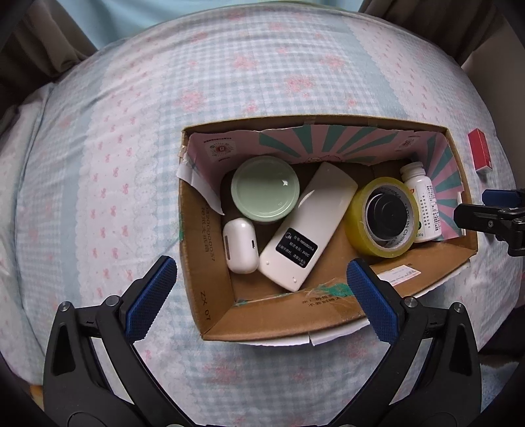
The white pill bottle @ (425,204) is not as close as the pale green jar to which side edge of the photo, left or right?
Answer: left
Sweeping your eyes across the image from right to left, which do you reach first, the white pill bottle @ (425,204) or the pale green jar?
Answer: the white pill bottle
